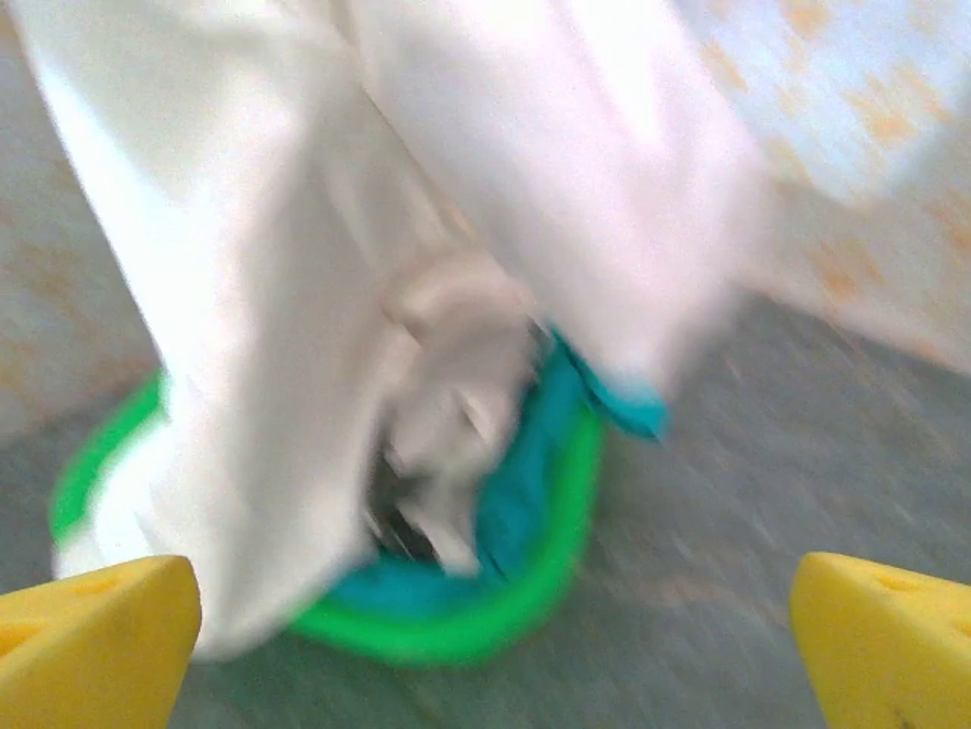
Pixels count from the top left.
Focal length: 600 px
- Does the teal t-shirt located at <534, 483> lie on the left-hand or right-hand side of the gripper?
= right
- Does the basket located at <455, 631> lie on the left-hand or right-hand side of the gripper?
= left
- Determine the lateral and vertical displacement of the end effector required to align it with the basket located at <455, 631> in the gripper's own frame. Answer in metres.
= left 0.014, down 0.112
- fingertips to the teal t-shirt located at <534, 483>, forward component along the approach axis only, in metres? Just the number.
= 0.147
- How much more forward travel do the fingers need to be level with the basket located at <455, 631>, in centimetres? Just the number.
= 8.3
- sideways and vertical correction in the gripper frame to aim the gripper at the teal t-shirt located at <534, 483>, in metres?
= right 0.019, down 0.095
